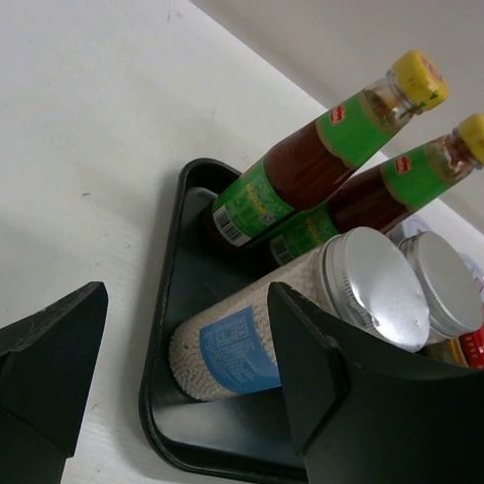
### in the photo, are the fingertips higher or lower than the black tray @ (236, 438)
higher

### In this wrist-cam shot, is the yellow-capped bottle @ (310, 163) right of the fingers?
yes

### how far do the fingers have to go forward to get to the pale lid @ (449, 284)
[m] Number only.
0.033

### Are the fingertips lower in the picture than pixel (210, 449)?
no

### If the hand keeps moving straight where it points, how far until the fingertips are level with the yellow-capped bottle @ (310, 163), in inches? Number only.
4.7

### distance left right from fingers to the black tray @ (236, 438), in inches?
1.2 right

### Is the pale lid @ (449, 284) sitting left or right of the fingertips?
right

